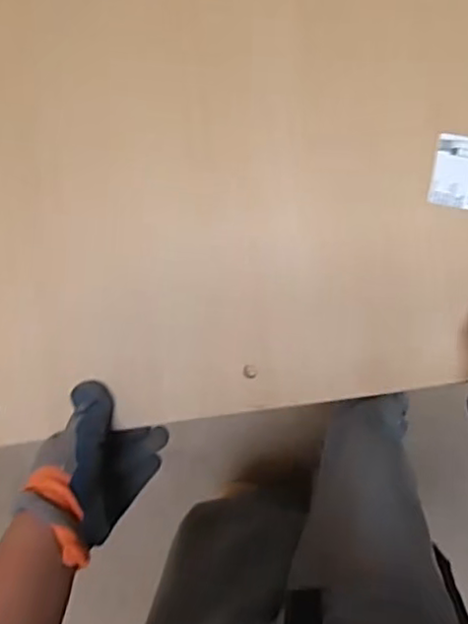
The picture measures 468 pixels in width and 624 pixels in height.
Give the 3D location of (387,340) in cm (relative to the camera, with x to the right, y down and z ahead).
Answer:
(12.8, 2.2, 52.6)

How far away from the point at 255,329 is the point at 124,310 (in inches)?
4.56

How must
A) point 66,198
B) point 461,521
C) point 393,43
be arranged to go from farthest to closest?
point 461,521 → point 66,198 → point 393,43

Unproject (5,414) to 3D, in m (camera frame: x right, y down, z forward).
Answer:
(-0.192, 0.085, 0.562)

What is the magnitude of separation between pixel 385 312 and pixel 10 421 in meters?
0.329

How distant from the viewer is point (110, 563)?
1250mm

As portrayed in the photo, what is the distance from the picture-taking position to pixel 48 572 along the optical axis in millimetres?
443

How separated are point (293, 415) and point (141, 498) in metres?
0.345

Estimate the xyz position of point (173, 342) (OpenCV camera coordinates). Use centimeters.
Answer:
(-5.0, 2.5, 55.8)

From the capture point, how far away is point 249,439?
53.00 inches

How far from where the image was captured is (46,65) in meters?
0.575

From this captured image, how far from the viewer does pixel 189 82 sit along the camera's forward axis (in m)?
0.558

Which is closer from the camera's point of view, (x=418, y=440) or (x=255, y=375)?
(x=255, y=375)

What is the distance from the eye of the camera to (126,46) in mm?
568

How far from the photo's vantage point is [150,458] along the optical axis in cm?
57.2

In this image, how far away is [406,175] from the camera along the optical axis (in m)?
0.524

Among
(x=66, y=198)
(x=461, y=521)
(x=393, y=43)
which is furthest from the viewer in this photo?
(x=461, y=521)

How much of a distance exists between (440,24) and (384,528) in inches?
19.51

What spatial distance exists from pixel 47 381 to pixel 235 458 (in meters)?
0.835

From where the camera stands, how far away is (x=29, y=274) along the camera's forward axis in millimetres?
576

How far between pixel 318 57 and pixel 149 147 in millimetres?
167

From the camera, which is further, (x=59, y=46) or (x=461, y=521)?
(x=461, y=521)
